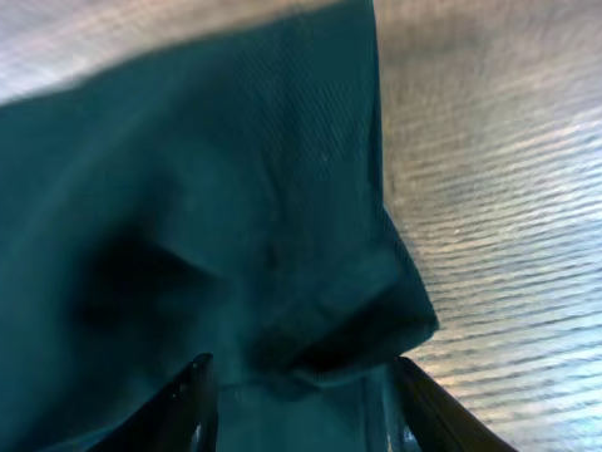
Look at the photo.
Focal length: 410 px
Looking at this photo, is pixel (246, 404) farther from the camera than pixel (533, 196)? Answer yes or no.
Yes
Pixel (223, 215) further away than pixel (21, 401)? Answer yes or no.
No
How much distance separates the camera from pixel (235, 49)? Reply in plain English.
About 113 millimetres.
